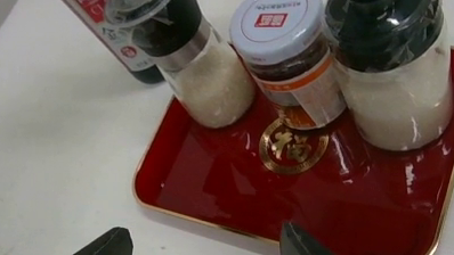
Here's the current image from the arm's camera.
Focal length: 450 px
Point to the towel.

not found

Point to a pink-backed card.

no pink-backed card in view

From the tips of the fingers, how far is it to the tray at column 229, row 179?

about 8.4 inches

